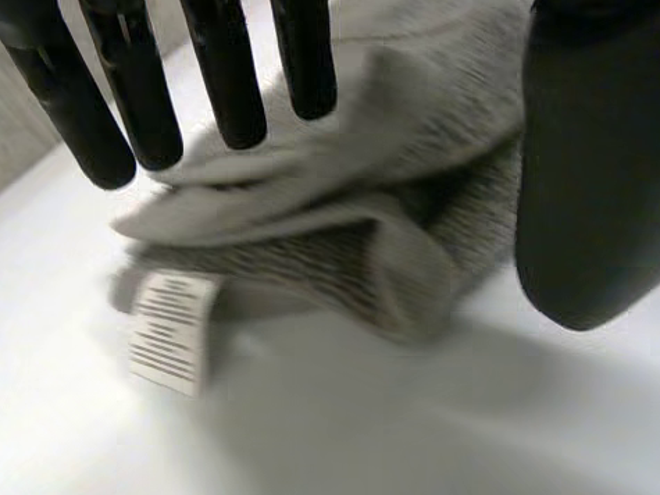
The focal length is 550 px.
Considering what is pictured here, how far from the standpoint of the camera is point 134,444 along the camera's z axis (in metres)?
0.277

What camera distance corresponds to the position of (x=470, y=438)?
0.730 ft

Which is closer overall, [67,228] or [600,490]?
[600,490]

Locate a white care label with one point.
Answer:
(171, 330)

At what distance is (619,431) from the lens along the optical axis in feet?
0.689

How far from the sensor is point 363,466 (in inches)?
8.98

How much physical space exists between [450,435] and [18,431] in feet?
0.820

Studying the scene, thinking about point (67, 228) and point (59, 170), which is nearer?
point (67, 228)

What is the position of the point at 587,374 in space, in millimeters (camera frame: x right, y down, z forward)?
(105, 52, 229)

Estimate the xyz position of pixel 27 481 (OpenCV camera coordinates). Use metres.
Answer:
(-0.163, 0.126, 0.281)

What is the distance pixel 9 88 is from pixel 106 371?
0.450 metres

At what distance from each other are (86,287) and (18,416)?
0.107 m

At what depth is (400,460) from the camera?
225 mm

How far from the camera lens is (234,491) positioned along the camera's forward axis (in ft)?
0.788

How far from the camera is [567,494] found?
20.0 centimetres

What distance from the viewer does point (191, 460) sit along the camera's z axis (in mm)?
259

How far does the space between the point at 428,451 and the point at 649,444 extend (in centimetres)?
7.9

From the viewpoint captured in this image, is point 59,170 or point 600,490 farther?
point 59,170
